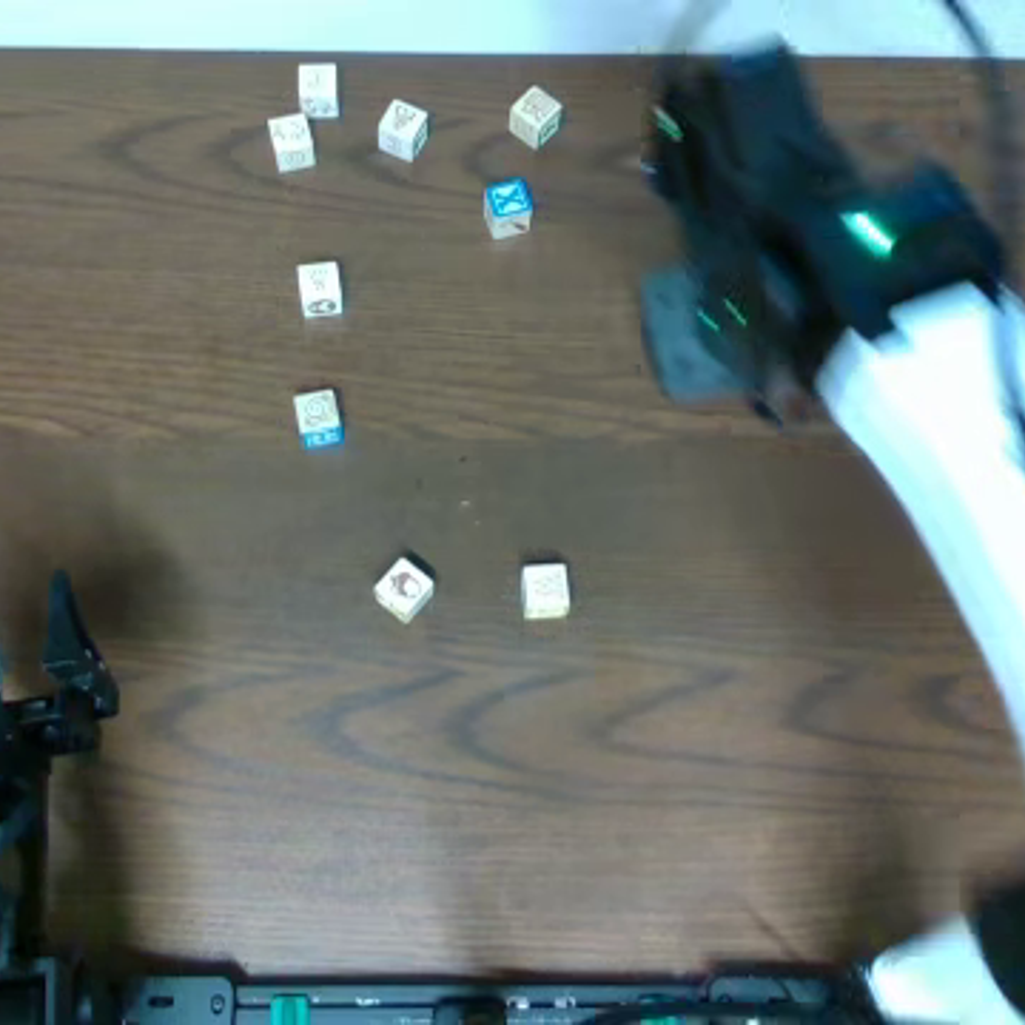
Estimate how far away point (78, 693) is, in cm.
71.3
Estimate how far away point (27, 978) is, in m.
0.659
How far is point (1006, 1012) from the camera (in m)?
0.551
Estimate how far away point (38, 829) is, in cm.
68.5
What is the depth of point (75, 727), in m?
0.701
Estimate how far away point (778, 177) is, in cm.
53.2
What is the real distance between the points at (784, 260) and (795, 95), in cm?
9.1
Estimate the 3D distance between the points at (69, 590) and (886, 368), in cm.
47.4
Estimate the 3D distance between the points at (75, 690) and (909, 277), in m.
0.471
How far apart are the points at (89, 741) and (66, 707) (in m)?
0.045
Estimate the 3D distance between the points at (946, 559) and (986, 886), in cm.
12.3
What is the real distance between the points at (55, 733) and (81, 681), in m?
0.030
